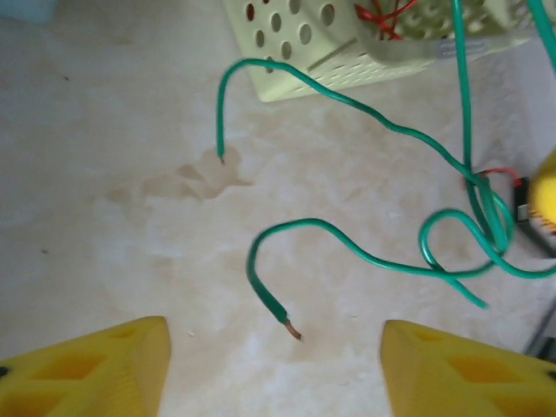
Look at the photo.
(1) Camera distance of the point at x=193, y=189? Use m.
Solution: Depth: 0.175 m.
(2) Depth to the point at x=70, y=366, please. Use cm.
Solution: Around 7.2 cm.
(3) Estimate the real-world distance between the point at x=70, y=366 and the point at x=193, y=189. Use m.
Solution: I get 0.112 m.
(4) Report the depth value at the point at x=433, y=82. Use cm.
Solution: The camera is 35.6 cm from the point at x=433, y=82.
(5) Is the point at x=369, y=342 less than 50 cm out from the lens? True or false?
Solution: true
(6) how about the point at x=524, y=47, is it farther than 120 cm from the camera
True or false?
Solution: false
